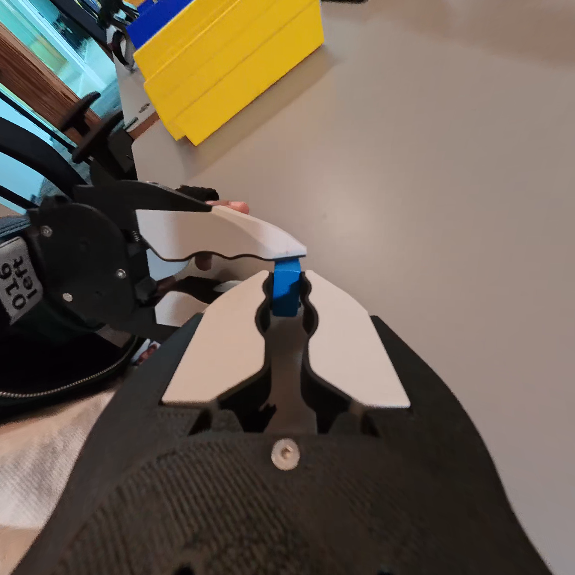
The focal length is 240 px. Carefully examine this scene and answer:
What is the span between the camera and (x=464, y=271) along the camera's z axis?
17.0 centimetres

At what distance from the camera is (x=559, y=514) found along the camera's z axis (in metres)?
0.111

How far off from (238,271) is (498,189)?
0.232 m

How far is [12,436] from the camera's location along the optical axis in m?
0.215

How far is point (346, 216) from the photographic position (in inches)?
9.05

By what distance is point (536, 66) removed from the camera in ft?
0.707

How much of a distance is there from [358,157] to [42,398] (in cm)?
40.0

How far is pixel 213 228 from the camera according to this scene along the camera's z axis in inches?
5.10

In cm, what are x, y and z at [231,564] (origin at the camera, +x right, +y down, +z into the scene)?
(-0.9, 4.3, 3.8)

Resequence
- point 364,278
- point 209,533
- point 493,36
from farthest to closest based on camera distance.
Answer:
point 493,36 > point 364,278 > point 209,533

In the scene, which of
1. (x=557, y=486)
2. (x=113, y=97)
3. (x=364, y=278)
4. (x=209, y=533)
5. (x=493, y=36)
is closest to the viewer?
(x=209, y=533)

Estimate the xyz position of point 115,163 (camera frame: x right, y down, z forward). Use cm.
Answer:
(-60.1, -43.4, 84.3)

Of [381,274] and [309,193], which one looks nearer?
[381,274]

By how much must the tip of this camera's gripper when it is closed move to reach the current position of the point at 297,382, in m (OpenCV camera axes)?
(0.008, 0.080, 0.038)

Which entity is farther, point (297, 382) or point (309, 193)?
point (309, 193)

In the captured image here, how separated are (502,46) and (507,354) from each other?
308 mm

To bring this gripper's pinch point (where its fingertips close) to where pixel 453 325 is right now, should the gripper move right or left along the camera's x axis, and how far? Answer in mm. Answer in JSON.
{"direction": "right", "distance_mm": 110}

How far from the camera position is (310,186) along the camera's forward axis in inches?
10.50

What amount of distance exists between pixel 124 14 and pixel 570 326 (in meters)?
1.399

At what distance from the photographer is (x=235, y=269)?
259mm

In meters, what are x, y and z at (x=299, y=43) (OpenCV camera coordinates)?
(0.018, -0.373, 0.369)

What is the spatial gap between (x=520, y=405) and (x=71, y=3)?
8.786 ft

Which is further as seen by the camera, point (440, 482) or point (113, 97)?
point (113, 97)

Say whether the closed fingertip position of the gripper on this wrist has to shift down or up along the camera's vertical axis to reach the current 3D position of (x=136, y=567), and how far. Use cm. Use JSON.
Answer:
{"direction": "down", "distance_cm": 5.0}

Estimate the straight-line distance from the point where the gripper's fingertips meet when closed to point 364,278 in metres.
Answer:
0.081

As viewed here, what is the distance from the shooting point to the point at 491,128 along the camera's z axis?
0.208m

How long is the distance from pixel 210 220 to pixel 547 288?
204mm
